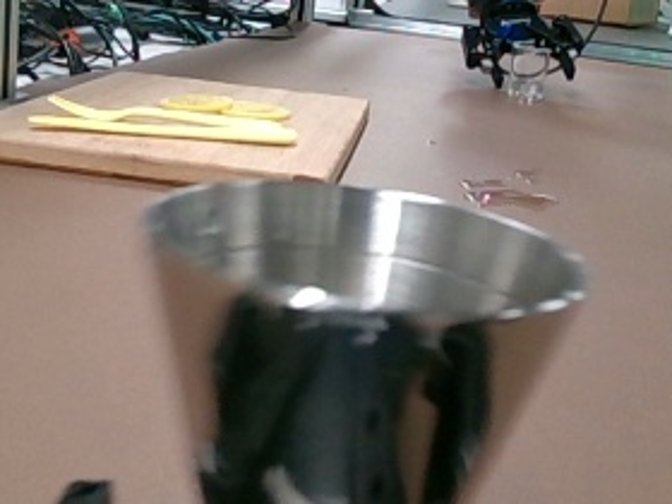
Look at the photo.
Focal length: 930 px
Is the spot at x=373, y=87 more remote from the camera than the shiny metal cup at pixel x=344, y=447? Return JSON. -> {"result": true}
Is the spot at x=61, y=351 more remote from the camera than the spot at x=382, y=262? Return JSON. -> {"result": true}
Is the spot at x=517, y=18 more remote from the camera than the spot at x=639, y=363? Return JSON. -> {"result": true}
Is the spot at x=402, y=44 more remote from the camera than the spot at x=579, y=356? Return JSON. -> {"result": true}
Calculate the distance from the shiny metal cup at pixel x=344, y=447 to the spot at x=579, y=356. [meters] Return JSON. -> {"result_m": 0.298}
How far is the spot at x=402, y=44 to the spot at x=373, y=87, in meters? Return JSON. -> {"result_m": 0.611}
